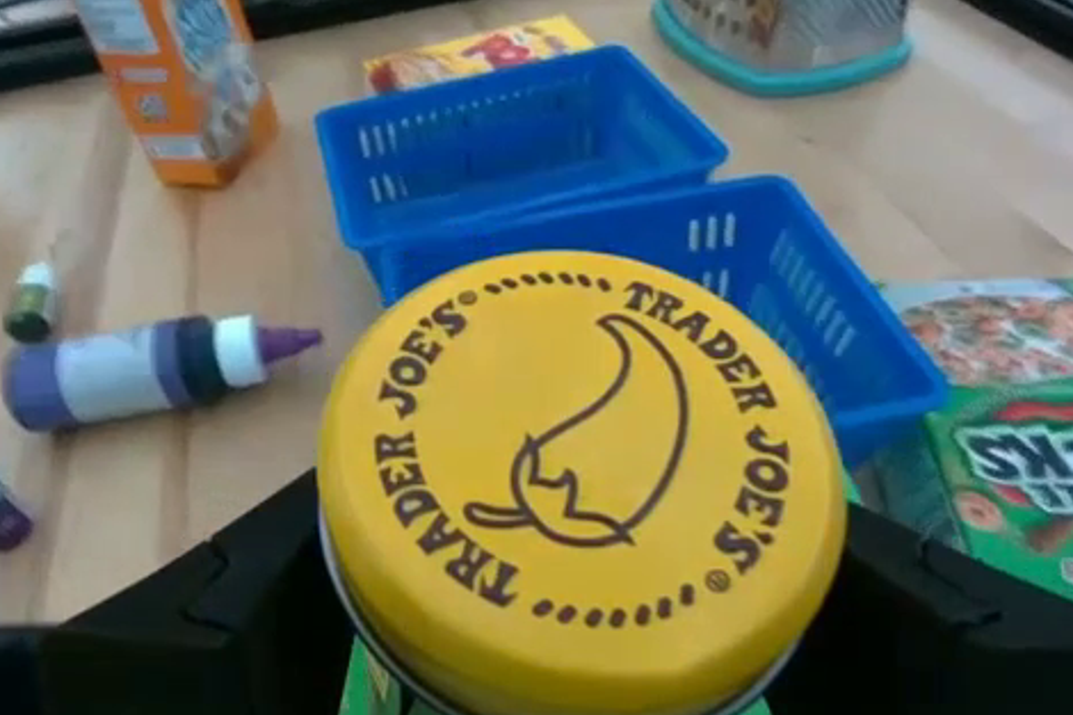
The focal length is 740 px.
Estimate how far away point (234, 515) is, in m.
0.265
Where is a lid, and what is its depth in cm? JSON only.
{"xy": [583, 480], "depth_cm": 6.2}
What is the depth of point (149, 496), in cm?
27.5
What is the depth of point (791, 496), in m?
0.062
